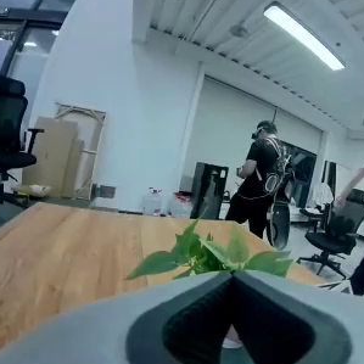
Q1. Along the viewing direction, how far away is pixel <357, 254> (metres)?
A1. 2.229m, roughly.

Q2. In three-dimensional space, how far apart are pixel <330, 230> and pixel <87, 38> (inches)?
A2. Somewhere around 172.9in.

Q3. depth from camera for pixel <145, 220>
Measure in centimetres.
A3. That's 85.0cm.

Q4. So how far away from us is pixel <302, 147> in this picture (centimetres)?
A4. Maybe 378.6cm.

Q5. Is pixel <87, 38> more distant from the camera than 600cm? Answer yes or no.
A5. No.

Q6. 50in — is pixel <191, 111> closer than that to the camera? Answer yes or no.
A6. No.

